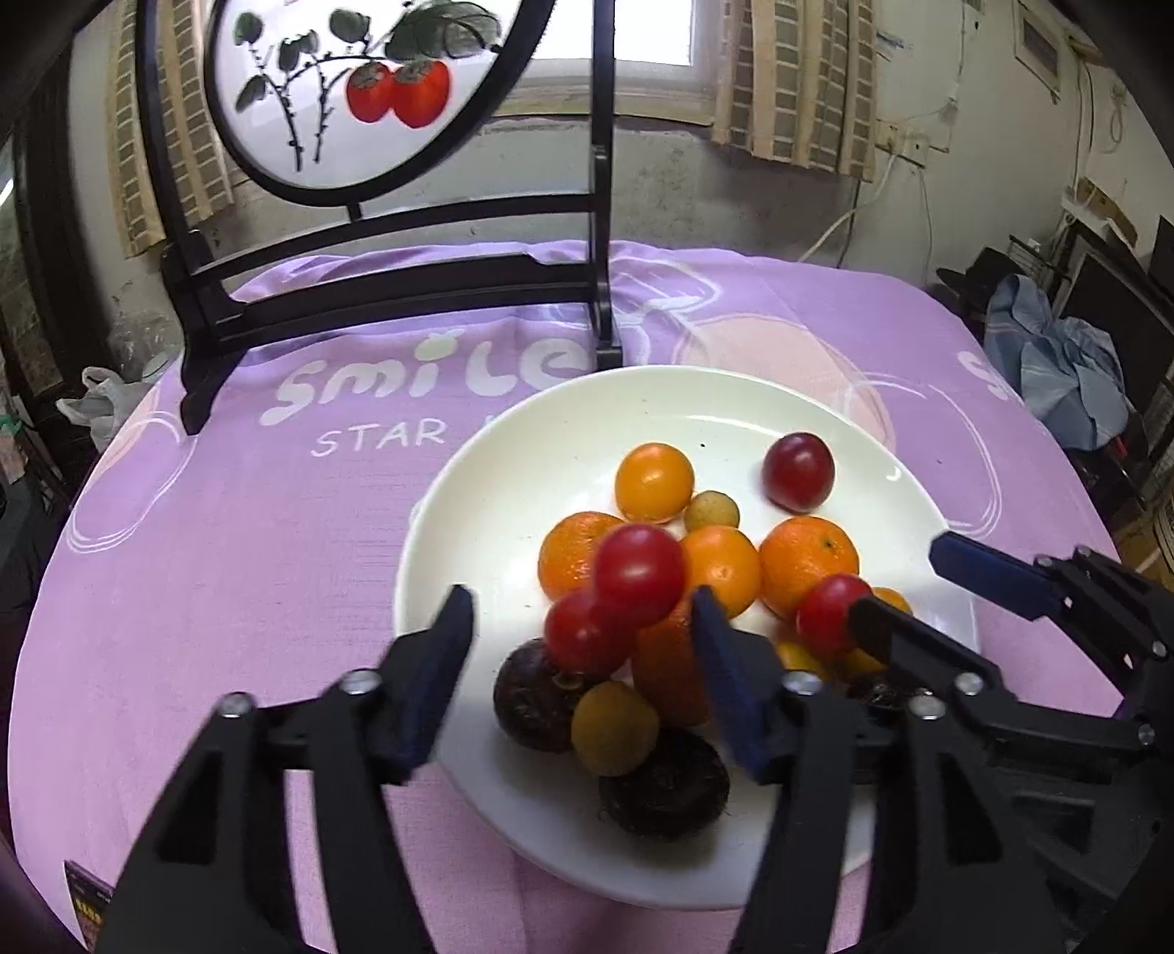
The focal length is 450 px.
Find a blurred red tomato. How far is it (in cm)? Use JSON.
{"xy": [640, 572], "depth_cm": 10.8}
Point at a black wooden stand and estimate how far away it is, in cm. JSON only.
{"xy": [396, 293], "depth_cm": 29.7}
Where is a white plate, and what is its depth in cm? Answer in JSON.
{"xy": [455, 528], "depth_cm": 18.7}
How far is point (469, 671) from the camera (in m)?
0.157
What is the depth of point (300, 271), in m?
0.391
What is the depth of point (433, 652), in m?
0.087
